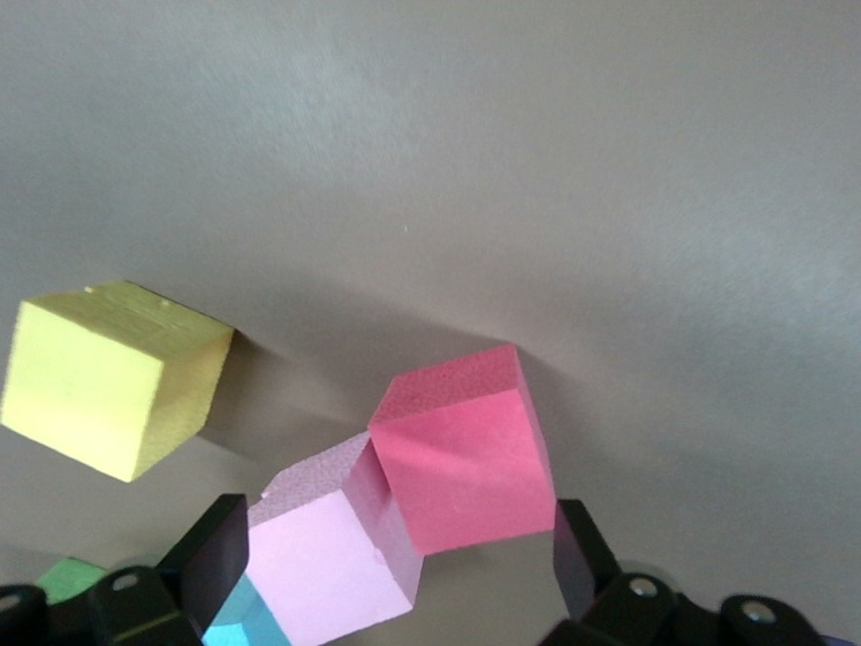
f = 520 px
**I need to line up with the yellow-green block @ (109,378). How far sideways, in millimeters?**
Left: 120 millimeters

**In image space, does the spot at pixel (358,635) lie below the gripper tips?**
Yes

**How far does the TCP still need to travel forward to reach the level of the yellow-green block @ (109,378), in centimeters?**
4.6 centimeters

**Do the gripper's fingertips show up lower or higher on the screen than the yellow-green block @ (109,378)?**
Lower

